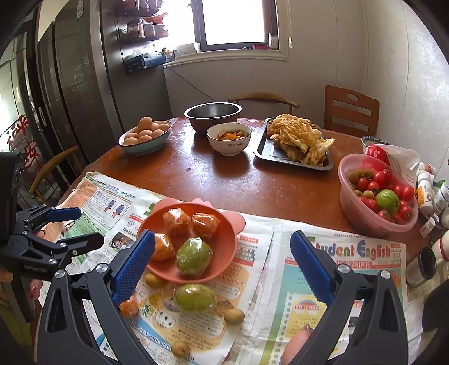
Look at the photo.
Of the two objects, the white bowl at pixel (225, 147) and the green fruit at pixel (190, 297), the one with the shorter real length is the green fruit.
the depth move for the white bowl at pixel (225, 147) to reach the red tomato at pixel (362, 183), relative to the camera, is closer
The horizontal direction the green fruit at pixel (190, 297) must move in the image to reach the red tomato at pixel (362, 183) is right.
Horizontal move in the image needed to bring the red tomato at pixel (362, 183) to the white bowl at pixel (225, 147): left.
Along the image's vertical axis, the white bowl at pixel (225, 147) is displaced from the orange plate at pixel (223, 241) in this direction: up.
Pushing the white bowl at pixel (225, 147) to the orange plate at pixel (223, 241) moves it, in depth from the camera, closer
